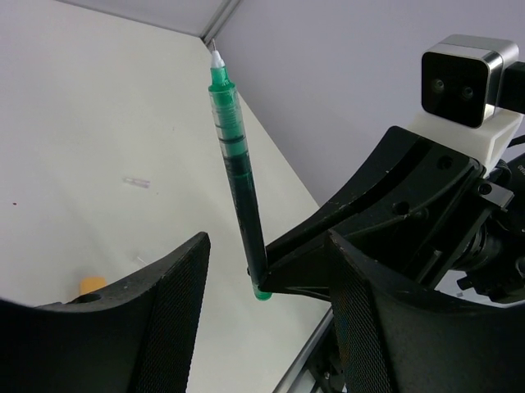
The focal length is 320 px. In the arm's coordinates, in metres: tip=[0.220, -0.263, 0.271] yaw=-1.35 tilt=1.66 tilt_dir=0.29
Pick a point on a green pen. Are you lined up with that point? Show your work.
Green pen: pixel (228, 123)
Going straight down, the gripper lands at: (81, 378)
Gap right in the image ≈ -0.047 m (as if seen from straight overhead; perspective puts the point's pixel right of the landing spot)
Gap up in the image ≈ 0.000 m
Image right, in the arm's axes = (cos(yaw), sin(yaw)) = (cos(-1.35), sin(-1.35)) = (0.219, -0.976)
Image up, in the arm's axes = (-sin(yaw), cos(yaw)) = (0.976, 0.219)
Move = gap right × image right + gap up × image up = -0.047 × (0.219, -0.976) + 0.000 × (0.976, 0.219) = (-0.010, 0.046) m
New position = tip + move = (0.220, -0.263) + (-0.010, 0.046) = (0.210, -0.217) m
Length of the move = √((-0.010)² + 0.046²) = 0.047 m
Lined up (within 0.02 m)? 0.047 ≥ 0.02, so no
